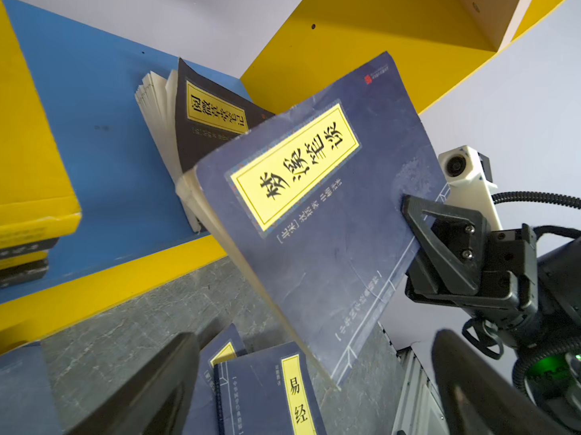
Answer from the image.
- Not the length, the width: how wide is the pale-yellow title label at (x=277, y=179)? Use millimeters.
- 27 millimeters.
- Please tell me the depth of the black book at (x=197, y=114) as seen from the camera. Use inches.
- 9.3 inches.
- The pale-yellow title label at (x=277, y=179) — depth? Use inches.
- 4.9 inches.
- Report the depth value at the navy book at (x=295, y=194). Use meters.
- 0.132 meters.
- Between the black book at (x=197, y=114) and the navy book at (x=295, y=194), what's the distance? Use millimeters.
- 155 millimeters.
